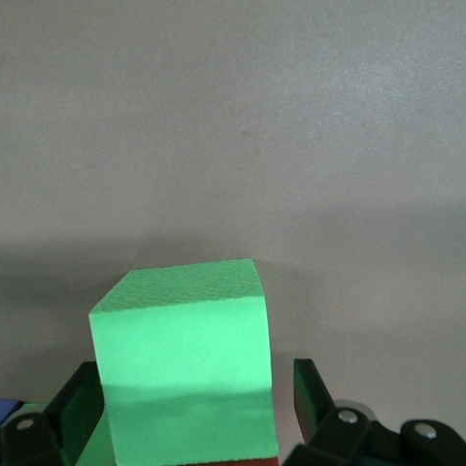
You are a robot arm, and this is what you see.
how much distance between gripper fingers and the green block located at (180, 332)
Estimated at 1.8 in.
